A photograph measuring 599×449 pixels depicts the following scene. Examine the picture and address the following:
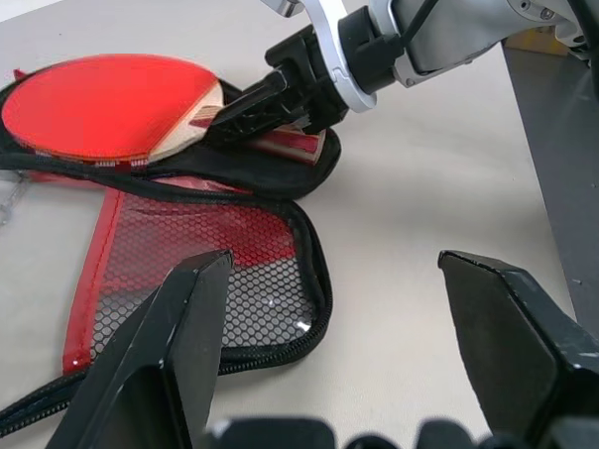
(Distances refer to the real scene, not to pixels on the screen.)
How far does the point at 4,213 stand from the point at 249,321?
0.571ft

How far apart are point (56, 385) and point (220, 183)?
0.14m

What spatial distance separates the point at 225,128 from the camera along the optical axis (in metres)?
0.27

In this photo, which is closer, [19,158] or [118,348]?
[118,348]

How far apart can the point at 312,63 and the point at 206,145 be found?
9.7cm

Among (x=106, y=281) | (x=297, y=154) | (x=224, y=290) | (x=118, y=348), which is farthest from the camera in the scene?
(x=297, y=154)

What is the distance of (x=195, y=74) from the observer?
1.112 ft

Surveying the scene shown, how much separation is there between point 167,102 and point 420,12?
0.20 meters

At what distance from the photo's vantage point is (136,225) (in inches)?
8.85

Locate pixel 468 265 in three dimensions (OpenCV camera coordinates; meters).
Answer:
(0.039, 0.009, 0.089)

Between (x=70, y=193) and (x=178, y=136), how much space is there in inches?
3.14

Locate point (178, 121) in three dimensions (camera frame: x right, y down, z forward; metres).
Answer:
(-0.089, -0.076, 0.289)

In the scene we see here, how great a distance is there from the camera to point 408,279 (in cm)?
22.6

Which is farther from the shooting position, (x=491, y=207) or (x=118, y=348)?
(x=491, y=207)

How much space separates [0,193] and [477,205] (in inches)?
12.62

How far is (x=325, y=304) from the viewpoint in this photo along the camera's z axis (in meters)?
0.19

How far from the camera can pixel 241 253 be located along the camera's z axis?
0.22 metres

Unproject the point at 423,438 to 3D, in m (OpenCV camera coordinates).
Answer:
(0.018, 0.032, 0.056)

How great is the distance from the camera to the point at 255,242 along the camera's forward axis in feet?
0.74

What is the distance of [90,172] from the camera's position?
24.3 centimetres

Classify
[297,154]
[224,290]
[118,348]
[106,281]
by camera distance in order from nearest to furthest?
1. [118,348]
2. [224,290]
3. [106,281]
4. [297,154]

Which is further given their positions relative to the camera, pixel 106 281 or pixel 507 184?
pixel 507 184

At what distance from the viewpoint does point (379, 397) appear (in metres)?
0.18
